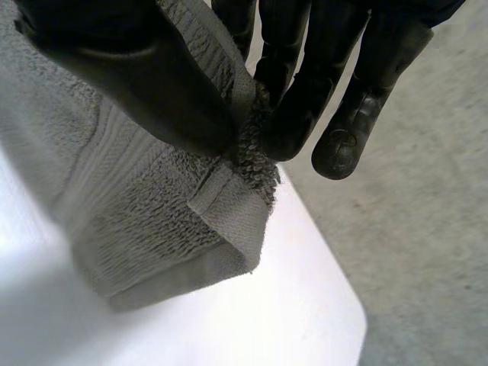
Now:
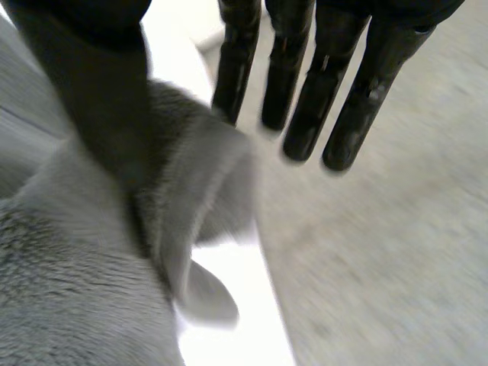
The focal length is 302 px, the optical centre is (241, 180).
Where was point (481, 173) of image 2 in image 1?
out of view
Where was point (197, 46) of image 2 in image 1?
out of view
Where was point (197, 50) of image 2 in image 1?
out of view
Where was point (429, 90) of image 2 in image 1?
out of view
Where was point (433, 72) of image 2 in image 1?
out of view
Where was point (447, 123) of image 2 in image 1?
out of view
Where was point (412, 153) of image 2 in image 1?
out of view
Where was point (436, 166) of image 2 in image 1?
out of view
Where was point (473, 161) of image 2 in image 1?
out of view
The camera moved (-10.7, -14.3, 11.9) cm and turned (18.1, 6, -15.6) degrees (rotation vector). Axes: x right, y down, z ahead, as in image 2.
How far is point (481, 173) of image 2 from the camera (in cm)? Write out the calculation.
Match in image 1: out of view, so can't triangulate
Depth by eye ≈ 53.4 cm
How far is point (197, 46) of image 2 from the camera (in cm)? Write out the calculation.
Match in image 1: out of view, so can't triangulate
Depth by eye ≈ 84.9 cm
